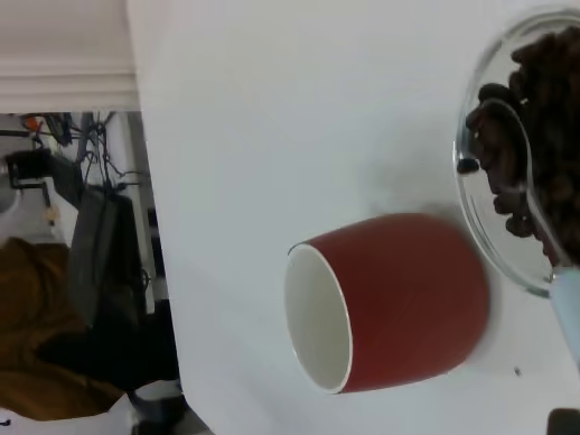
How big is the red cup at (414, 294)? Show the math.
Physical size ~ 11.2 cm
Edges: (288, 326), (484, 277)
Size in pixels = sqrt((484 - 288)**2 + (326 - 277)**2) = 202 px
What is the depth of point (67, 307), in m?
2.41
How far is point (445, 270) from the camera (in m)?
0.34
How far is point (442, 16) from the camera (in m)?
0.35
